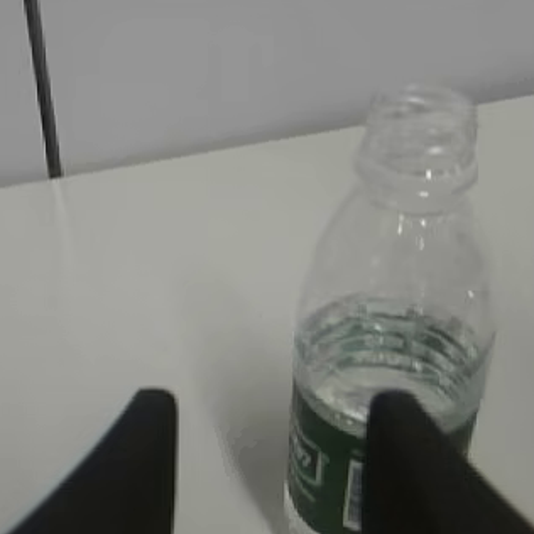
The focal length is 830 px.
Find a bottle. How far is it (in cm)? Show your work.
Position in the image: (394, 303)
Endpoints: (298, 321), (486, 359)
Apparent size = √((486 − 298)² + (359 − 321)²) = 192 px
Physical size ≈ 5.7 cm
Depth = focal length × physical size / apparent size = 830 × 5.7 / 192 = 24.6 cm
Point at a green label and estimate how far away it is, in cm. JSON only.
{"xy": [323, 452], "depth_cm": 24.8}
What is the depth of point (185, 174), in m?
0.542
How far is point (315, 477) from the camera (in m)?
0.256
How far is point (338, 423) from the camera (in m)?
0.241
